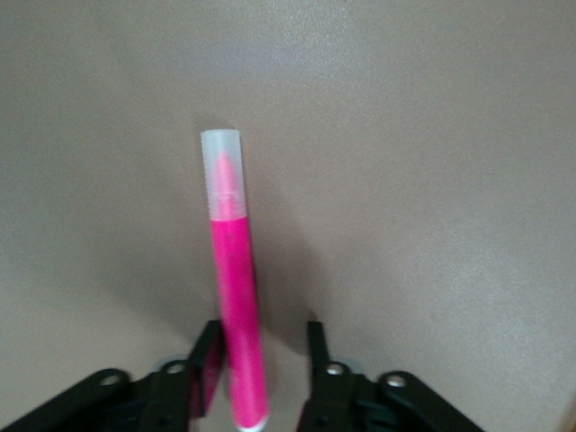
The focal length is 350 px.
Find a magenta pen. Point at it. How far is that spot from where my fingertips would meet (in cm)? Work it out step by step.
Where the fingertips would meet: at (267, 344), depth ~ 16.4 cm
Magenta pen: at (220, 143), depth ~ 12.8 cm
Ahead = object depth - fingertip depth = 12.8 - 16.4 = -3.6 cm
Right of the fingertips ~ -1.5 cm
Down from the fingertips ~ -8.7 cm
Straight-line distance = sqrt(ahead**2 + right**2 + down**2) = sqrt((-3.6)**2 + (-1.5)**2 + (-8.7)**2) = 9.5 cm
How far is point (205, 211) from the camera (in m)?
0.144
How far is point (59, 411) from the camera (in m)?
0.096
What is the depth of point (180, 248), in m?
0.147
